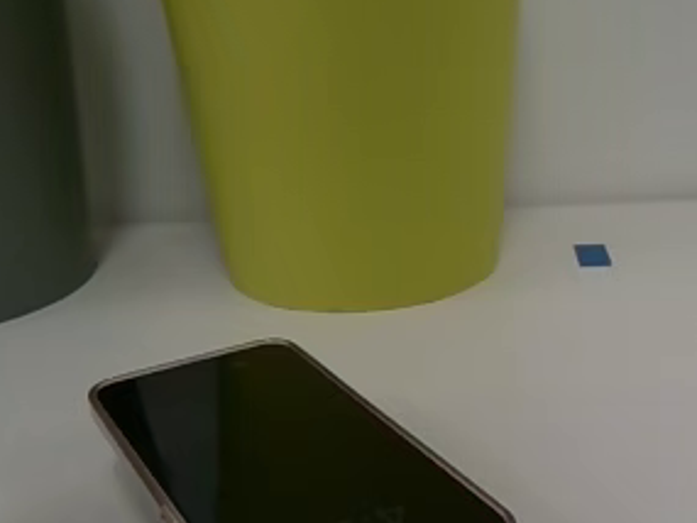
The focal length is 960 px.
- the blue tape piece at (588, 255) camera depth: 22 inches
